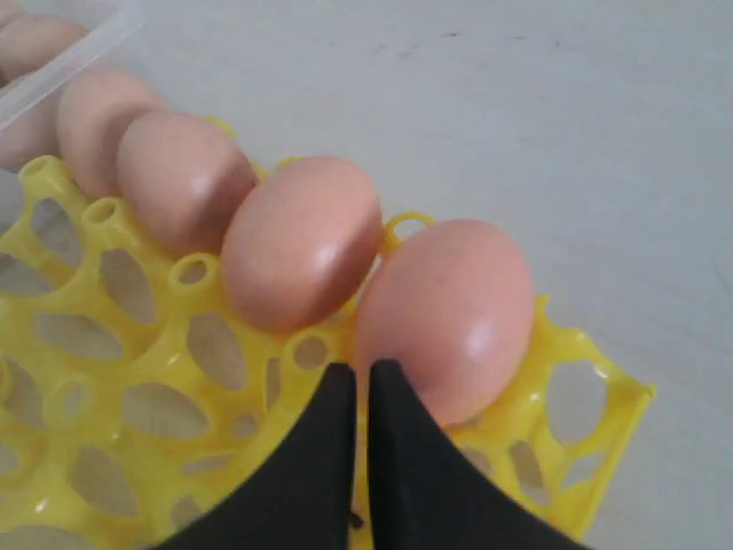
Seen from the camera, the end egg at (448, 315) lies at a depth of 126 millimetres.
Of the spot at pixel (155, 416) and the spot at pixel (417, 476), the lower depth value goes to the spot at pixel (417, 476).
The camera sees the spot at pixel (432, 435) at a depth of 88 millimetres.
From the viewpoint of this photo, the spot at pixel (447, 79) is 281 millimetres away.
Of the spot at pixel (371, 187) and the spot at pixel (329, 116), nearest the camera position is the spot at pixel (371, 187).
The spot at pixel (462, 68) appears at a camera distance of 284 millimetres.
